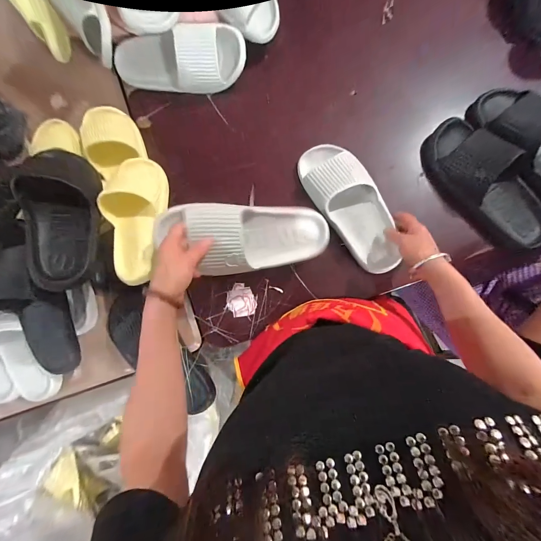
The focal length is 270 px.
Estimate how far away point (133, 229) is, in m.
0.45
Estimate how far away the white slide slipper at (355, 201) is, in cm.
50.4
